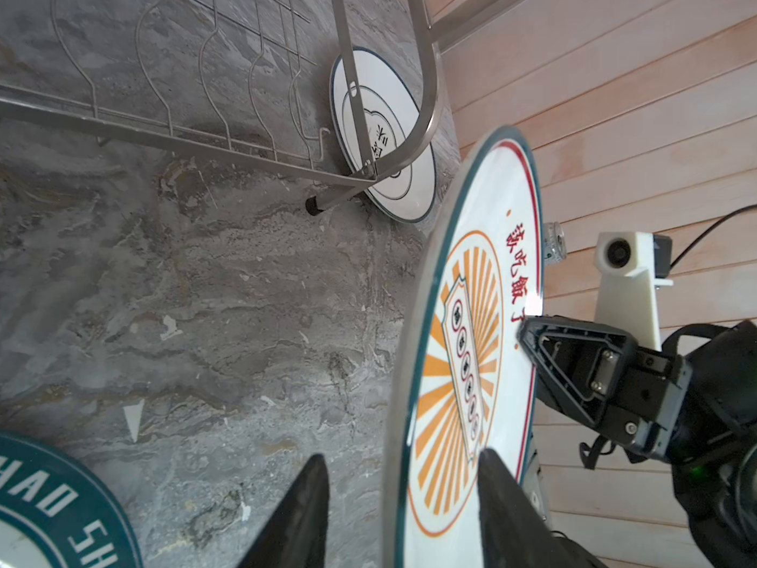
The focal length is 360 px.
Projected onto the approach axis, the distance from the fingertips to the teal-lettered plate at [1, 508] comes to 1.3 inches.
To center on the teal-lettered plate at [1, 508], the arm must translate left.
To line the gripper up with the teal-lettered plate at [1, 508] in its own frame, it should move 6.6 inches to the left and 2.6 inches down.
